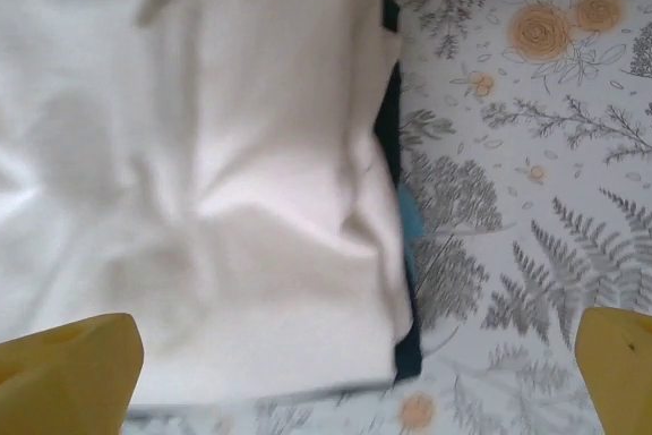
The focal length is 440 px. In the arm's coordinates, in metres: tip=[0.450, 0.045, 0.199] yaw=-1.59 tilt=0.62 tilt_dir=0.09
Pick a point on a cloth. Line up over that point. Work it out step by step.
Cloth: pixel (187, 169)
Where the gripper would land: (374, 286)
Error right in the image ≈ -0.081 m
Error up in the image ≈ 0.051 m
Image right, in the arm's axes = (cos(yaw), sin(yaw)) = (cos(-1.59), sin(-1.59)) = (-0.019, -1.000)
Image up, in the arm's axes = (-sin(yaw), cos(yaw)) = (1.000, -0.019)
Move = error right × image right + error up × image up = -0.081 × (-0.019, -1.000) + 0.051 × (1.000, -0.019) = (0.053, 0.080) m
New position = tip + move = (0.450, 0.045) + (0.053, 0.080) = (0.503, 0.125) m
Distance to move = √(0.053² + 0.080²) = 0.096 m
Lined up already (within 0.02 m)? 0.096 ≥ 0.02, so no
